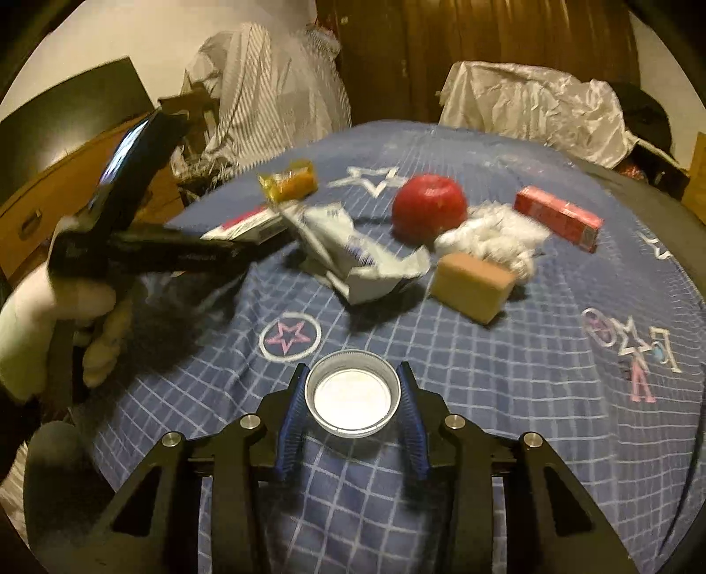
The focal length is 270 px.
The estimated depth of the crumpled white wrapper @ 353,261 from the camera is 174mm.
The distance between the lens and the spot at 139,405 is 137mm.
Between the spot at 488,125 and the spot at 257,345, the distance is 1510mm.
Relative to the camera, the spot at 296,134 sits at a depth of 1272mm.
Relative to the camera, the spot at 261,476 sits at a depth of 63mm.
